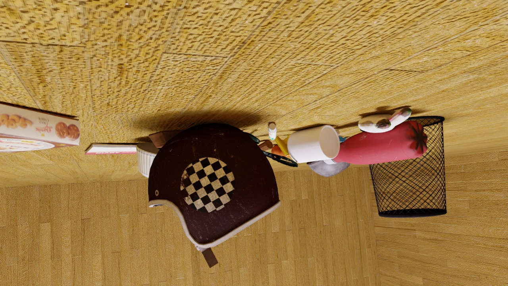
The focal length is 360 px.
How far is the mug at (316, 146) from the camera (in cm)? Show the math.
Edge pixels: (287, 148), (339, 139)
Actual size ≈ 11.9 cm
Apparent size = √((339 - 287)² + (148 - 139)²) = 53 px
Depth = focal length × actual size / apparent size = 360 × 11.9 / 53 = 80.8 cm
